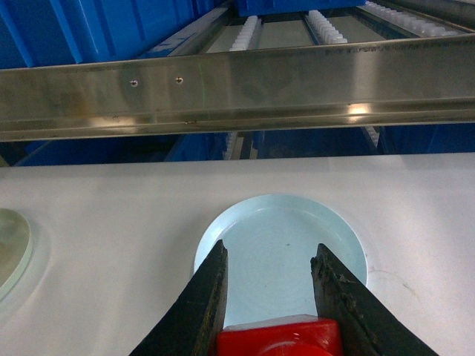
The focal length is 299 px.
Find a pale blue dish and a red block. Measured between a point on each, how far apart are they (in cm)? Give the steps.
Pale blue dish: at (330, 238), depth ~ 35.6 cm
Red block: at (278, 338), depth ~ 6.9 cm
Difference across the image ~ 10.2 cm
Depth difference = 35.6 - 6.9 = 28.7 cm
Total distance = sqrt(difference across the image**2 + depth difference**2) = sqrt(10.2**2 + 28.7**2) = 30.5 cm
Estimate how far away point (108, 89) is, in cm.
36.9
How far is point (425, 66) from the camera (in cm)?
32.2
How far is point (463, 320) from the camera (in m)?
0.28
